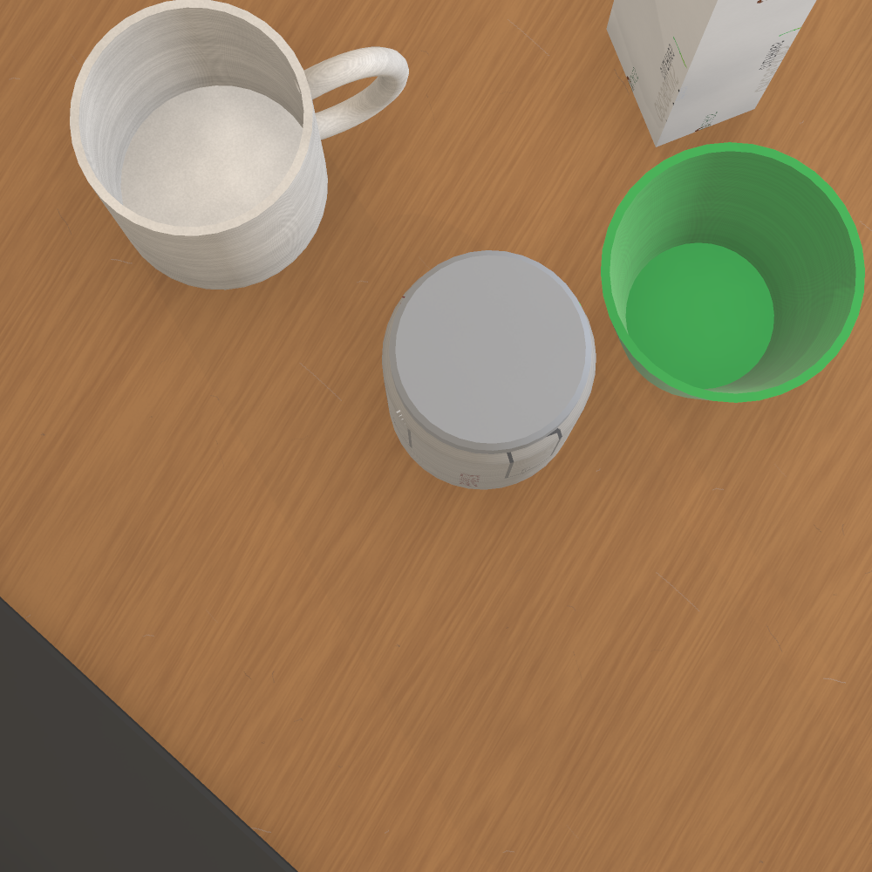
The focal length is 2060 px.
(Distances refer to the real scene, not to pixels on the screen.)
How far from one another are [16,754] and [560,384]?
24.7 cm

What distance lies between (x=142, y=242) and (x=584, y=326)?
16.5 centimetres

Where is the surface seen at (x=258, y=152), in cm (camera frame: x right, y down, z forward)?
(-6.6, -10.6, 76.9)

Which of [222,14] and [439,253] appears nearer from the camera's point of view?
[222,14]

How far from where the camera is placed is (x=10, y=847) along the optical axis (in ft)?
2.41

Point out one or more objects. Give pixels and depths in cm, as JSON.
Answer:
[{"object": "mug", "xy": [215, 137], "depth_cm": 77.0}, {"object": "jar", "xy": [487, 368], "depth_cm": 64.7}]

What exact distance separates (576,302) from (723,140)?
155 mm

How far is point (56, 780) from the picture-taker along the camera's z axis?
737 mm

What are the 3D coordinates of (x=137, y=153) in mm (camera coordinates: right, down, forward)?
(-111, -105, 769)

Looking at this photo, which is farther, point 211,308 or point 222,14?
point 211,308

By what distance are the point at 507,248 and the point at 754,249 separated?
9.1 centimetres

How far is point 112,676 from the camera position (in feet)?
2.46

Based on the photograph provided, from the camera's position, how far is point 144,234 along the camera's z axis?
2.256ft

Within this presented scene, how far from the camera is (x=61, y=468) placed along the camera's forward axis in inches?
29.90

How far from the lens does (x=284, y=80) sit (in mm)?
723

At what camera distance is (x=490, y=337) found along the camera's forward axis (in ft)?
2.12

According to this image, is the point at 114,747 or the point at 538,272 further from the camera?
the point at 114,747

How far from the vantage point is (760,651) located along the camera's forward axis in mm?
752
